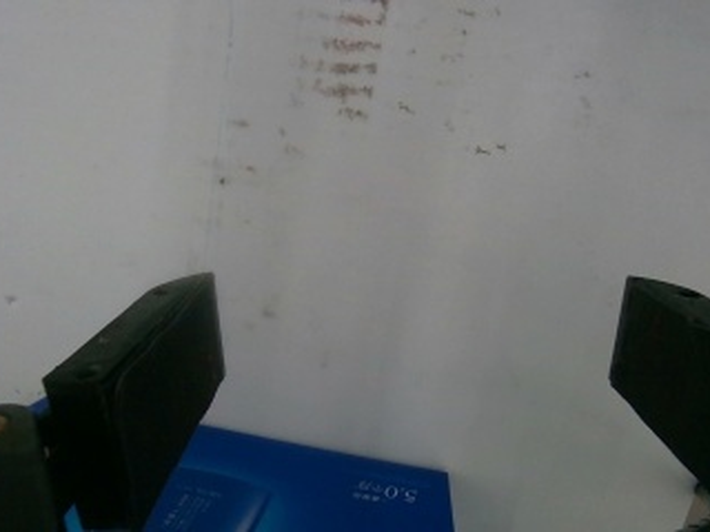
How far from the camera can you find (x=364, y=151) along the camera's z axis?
25.0 centimetres

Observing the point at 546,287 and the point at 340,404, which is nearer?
the point at 546,287

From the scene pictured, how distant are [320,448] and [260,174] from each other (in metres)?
0.160

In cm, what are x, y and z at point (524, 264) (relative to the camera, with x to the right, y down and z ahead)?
(8.9, -0.1, 25.1)

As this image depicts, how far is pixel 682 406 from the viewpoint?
0.244ft

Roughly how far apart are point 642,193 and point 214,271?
0.230 m

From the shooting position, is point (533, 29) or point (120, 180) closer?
point (533, 29)

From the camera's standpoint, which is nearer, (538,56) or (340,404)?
(538,56)

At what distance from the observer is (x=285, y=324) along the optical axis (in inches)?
10.69

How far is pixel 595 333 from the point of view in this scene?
0.832 feet

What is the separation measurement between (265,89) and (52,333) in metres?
0.191

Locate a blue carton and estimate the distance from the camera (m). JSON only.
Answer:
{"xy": [307, 495], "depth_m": 0.245}

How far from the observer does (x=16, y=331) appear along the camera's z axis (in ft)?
0.958

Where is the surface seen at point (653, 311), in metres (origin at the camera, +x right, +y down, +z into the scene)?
(0.051, 0.008, 0.080)

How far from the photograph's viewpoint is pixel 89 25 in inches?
10.00

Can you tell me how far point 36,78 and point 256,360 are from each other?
0.635 ft

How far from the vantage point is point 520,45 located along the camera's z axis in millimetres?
233

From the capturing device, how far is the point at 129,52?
254 millimetres
